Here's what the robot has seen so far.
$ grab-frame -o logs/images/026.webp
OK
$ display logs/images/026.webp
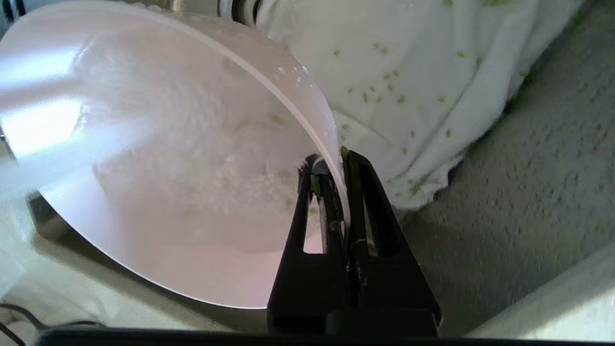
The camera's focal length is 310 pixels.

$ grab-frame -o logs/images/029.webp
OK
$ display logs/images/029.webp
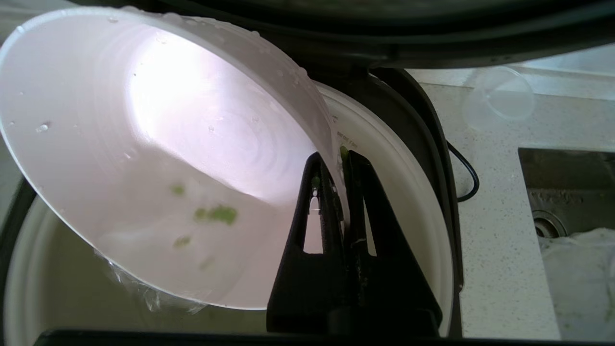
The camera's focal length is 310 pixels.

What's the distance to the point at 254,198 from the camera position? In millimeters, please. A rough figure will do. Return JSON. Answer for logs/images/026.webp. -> {"value_mm": 161}
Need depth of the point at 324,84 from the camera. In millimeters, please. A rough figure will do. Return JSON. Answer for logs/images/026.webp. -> {"value_mm": 357}
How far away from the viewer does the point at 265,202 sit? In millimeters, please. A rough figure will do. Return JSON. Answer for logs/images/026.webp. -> {"value_mm": 160}
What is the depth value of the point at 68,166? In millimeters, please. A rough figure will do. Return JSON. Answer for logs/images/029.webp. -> {"value_mm": 120}
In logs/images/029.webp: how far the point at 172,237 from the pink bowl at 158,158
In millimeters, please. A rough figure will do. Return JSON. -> {"value_mm": 38}
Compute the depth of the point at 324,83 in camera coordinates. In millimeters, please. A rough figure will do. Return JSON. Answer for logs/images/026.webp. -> {"value_mm": 357}
